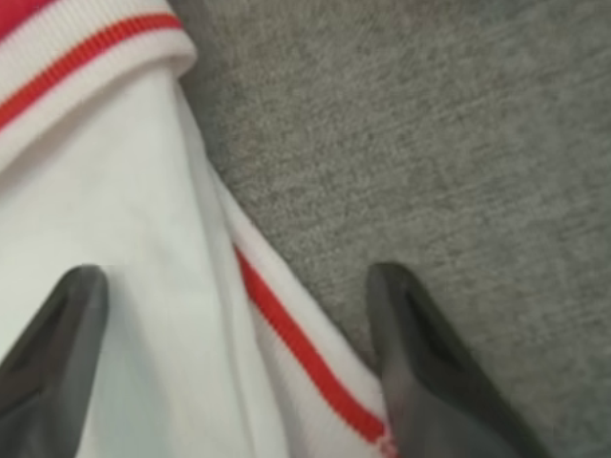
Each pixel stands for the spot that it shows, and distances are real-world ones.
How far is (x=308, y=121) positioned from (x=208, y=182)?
0.065 ft

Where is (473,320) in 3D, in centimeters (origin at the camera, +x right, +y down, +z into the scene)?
(2.4, 1.3, 10.1)

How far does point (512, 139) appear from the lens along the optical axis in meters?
0.10

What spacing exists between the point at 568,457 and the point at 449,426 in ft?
0.10

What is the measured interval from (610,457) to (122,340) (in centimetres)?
7.3

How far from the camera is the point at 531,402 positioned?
0.10 metres

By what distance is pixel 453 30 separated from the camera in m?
0.11

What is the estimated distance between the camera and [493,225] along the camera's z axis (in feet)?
0.34

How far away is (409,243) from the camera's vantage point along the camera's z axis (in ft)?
0.34

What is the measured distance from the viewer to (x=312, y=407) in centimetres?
10.3

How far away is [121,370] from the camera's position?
10.6cm

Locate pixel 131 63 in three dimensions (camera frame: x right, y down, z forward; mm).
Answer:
(-28, -27, 105)

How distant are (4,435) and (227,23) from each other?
0.08 m

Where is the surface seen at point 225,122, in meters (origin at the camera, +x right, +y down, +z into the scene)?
(-0.014, -0.019, 0.115)

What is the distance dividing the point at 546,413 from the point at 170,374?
0.178ft

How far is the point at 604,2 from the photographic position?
0.10m

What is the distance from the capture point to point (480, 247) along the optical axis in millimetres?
102

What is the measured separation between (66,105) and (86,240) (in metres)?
0.02
